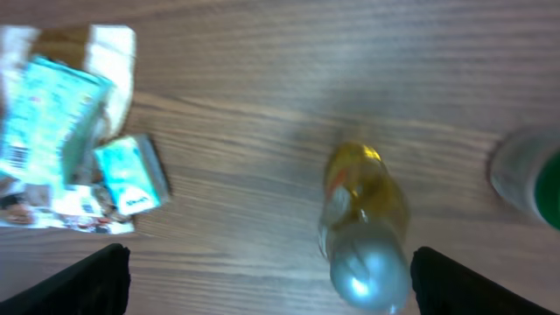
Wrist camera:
hey, could you tell me where the teal packet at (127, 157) is compared to the gripper's fingertips? i'd like x, y, z in metres, with the camera's axes being x right, y down, z forward.
[-0.149, -0.033, 0.186]
How far is the bottle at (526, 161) from the fingertips along the camera's axes (x right, y down, z forward)? Express x, y, z in metres as the signed offset from the fingertips to it.
[0.173, -0.031, 0.100]
